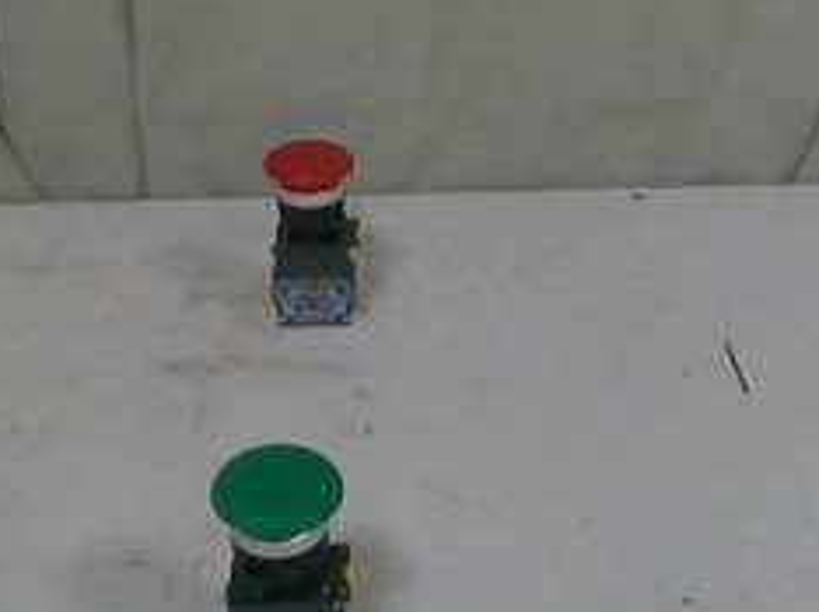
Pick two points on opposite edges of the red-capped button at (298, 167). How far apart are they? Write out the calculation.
Physical span ≈ 3.6 cm
Edges: (264, 167), (351, 167)
Apparent span = 351 − 264 = 87 px
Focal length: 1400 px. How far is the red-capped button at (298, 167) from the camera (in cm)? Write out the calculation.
Depth = focal length × physical span / apparent span = 1400 × 3.6 / 87 = 57.9 cm
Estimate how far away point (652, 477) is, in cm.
52.2
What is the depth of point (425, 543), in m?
0.492
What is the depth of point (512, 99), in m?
0.678
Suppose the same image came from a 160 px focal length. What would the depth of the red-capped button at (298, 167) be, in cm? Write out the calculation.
Depth = focal length × physical span / apparent span = 160 × 3.6 / 87 = 6.6 cm
